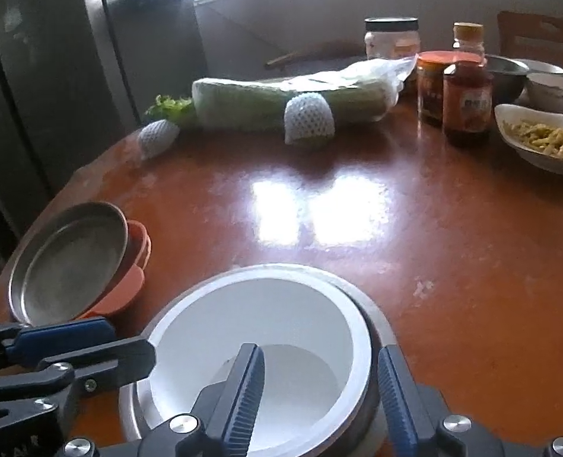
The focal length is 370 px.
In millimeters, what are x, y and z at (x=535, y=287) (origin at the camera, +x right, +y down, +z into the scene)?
(185, 40, 220)

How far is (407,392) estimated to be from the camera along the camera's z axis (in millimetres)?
85

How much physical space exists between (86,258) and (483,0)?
58.83 inches

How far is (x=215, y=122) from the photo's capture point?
1.736ft

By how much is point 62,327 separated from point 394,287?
0.212 m

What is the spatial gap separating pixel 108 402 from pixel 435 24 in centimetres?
149.3

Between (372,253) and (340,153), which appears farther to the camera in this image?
(340,153)

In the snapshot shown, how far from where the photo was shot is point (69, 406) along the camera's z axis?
0.092 meters

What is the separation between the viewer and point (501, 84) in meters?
0.477

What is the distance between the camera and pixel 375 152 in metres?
0.421

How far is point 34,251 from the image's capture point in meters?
0.313

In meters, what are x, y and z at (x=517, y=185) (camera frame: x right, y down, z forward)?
(0.242, -0.049, 0.322)

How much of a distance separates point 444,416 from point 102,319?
16.0cm

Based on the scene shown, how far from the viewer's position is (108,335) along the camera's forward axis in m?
0.166

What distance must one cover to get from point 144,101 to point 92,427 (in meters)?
1.060

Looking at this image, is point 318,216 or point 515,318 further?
point 318,216

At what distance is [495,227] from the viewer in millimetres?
279

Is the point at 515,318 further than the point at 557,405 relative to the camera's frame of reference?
Yes

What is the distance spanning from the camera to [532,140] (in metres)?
0.363

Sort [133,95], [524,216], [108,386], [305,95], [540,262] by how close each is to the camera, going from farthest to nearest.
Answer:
1. [133,95]
2. [305,95]
3. [524,216]
4. [540,262]
5. [108,386]

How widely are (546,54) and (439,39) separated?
42.0 centimetres

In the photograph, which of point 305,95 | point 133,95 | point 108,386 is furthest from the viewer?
point 133,95

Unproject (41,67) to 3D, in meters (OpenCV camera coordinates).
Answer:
(-0.755, -0.509, 0.882)
